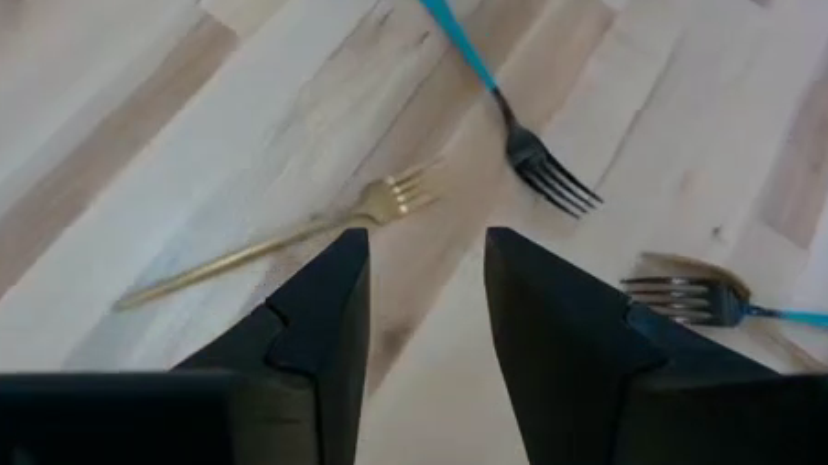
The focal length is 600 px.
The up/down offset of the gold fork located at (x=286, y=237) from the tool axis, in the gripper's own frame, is 10 cm down.
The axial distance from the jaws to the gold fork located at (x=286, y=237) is 19 cm.
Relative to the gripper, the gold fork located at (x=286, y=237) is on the left.
